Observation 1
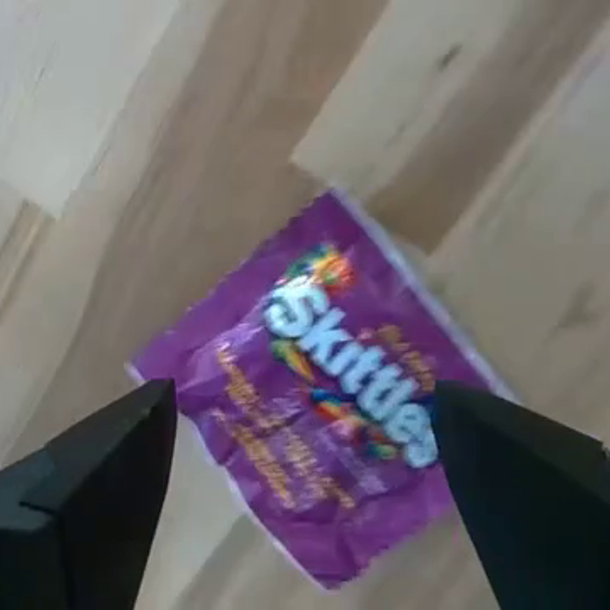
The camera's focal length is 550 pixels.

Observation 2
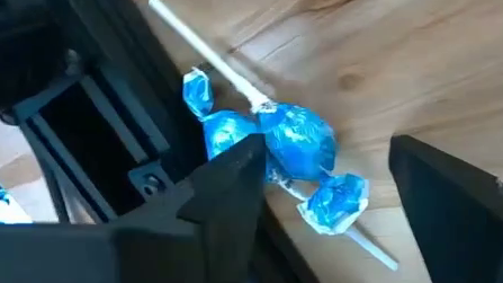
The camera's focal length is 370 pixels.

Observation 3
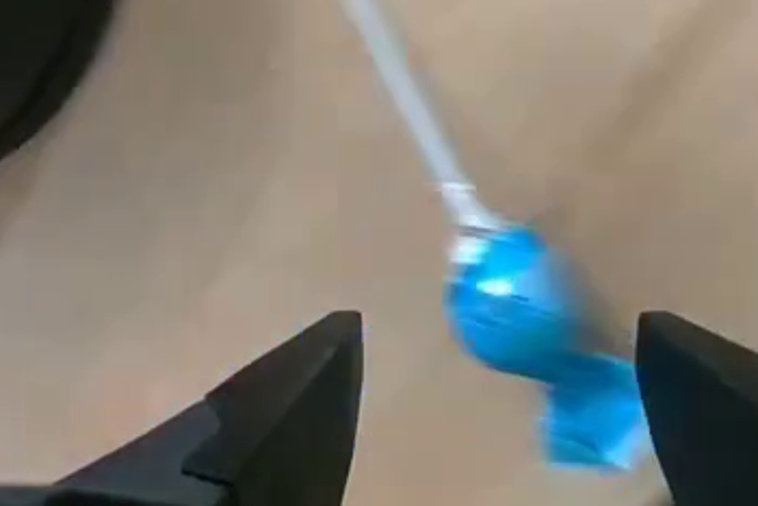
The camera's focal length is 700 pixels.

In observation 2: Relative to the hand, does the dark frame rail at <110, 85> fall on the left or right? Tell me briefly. My answer: left.
